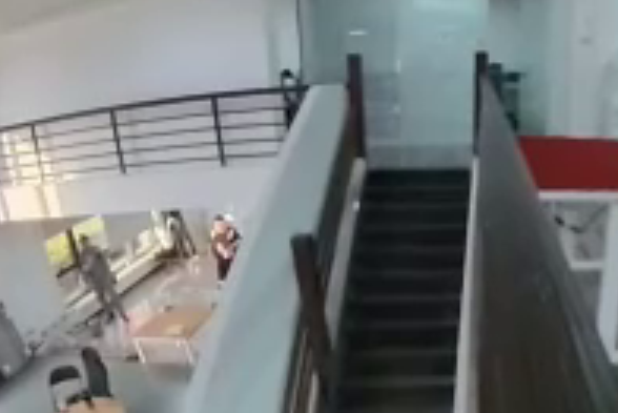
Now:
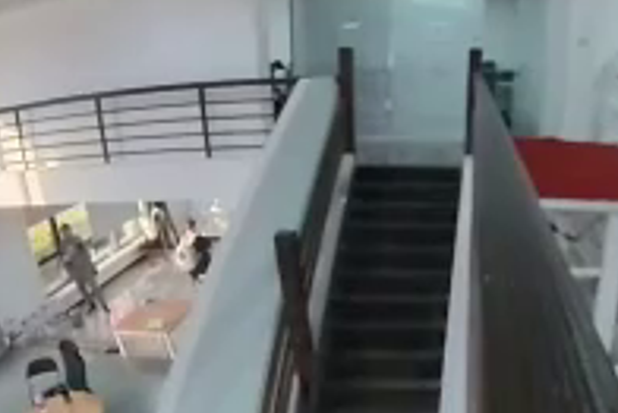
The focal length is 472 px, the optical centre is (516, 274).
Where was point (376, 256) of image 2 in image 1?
[390, 258]
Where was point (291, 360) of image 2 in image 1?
[310, 361]
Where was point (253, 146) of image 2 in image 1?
[267, 154]
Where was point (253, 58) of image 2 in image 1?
[264, 67]
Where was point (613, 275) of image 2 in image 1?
[615, 266]
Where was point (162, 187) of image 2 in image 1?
[177, 197]
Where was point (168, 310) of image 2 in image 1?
[187, 317]
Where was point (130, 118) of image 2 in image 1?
[145, 130]
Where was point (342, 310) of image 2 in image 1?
[357, 311]
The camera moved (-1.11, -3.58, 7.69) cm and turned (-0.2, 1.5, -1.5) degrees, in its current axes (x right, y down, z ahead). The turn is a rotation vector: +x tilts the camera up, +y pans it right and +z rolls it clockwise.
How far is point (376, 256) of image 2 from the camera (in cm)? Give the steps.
Match in image 1: (390, 258)
Lens distortion: small
Without the rotation = (390, 258) rotated by (0.2, -1.5, 1.5) degrees = (377, 253)
Shift in y = 253 - 256 = -3 px, too small to triangulate
Depth by eye: about 381.4 cm
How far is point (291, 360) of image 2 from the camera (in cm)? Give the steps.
Match in image 1: (310, 361)
Lens distortion: too large to triangulate
Depth by eye: about 294.8 cm
